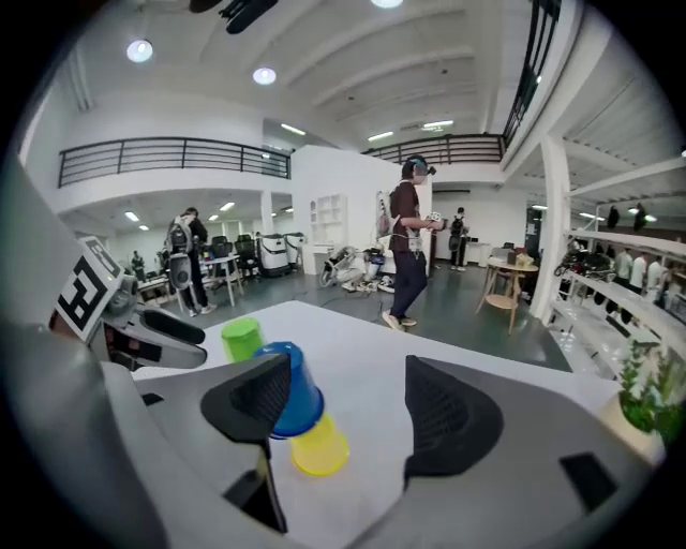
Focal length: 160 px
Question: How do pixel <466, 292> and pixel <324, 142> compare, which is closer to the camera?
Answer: pixel <466, 292>

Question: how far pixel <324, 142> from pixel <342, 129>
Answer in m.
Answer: 1.1

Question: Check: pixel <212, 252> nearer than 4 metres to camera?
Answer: Yes

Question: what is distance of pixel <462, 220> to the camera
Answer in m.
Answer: 4.1

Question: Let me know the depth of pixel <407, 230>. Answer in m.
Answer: 1.4

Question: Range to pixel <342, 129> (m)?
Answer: 6.1

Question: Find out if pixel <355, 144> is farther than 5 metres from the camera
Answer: Yes

